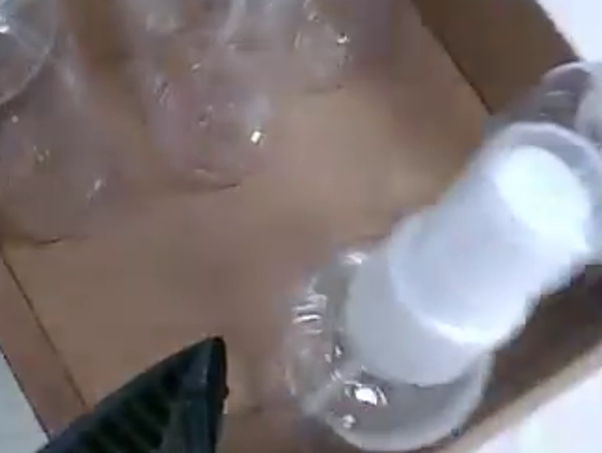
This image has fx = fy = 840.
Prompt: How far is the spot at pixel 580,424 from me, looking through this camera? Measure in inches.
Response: I'd say 9.8 inches.

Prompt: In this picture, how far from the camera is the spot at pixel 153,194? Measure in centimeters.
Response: I'd estimate 26.1 centimeters.

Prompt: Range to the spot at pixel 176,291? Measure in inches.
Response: The depth is 9.9 inches.

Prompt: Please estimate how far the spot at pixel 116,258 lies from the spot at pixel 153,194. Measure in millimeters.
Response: Approximately 23 millimeters.

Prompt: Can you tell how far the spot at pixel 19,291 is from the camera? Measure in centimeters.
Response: Its depth is about 24.4 centimeters.

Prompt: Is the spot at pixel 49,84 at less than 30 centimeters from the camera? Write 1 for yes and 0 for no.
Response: 1

